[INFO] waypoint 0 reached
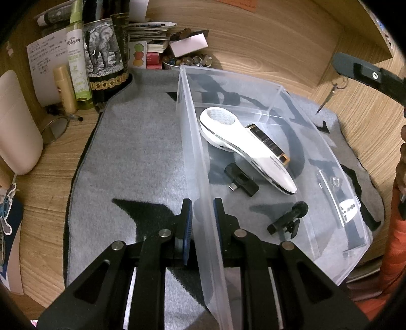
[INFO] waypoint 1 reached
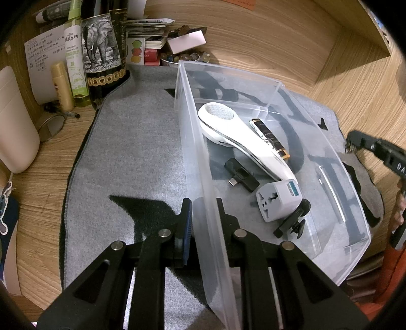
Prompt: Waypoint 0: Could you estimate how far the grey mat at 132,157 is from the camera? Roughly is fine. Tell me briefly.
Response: 17 centimetres or so.

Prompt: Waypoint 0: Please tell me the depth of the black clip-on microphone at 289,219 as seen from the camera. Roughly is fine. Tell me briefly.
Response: Roughly 14 centimetres.

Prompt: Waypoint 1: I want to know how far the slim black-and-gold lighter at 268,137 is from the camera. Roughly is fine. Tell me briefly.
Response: About 21 centimetres from the camera.

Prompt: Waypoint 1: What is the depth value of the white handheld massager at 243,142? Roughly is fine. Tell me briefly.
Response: Approximately 17 centimetres.

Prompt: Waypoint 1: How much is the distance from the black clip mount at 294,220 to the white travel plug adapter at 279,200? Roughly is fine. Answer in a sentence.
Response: It's about 4 centimetres.

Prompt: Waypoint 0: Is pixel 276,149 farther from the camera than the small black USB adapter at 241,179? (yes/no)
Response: Yes

